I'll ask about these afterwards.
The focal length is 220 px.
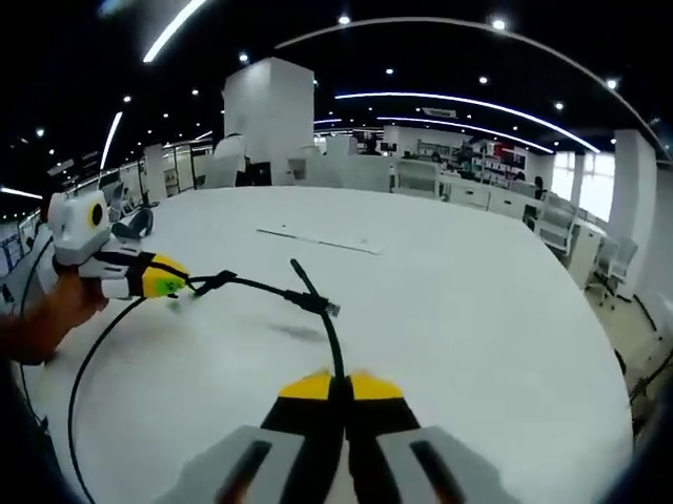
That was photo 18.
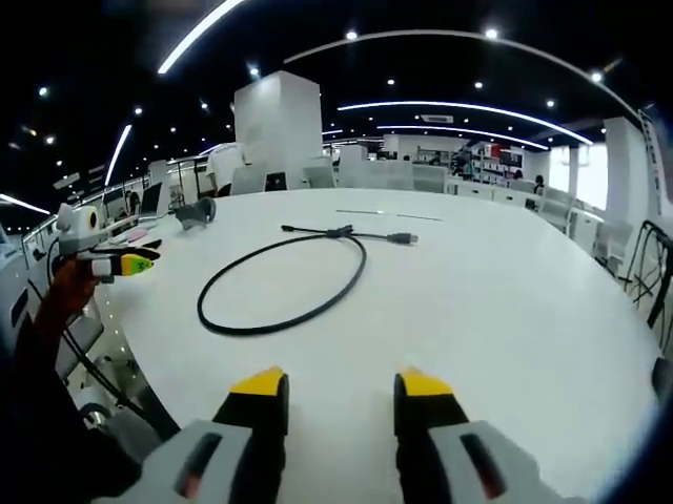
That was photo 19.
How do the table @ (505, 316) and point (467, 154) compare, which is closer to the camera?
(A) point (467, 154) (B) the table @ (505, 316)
B
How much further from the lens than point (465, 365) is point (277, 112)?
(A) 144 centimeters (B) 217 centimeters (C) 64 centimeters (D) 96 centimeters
B
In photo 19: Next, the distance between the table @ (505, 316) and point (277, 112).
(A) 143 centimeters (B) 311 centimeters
B
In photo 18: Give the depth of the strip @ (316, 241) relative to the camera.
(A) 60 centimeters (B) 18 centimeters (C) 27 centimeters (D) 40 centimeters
D
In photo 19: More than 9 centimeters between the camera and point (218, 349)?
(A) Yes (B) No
A
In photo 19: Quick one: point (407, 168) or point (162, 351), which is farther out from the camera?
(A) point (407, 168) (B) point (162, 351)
A
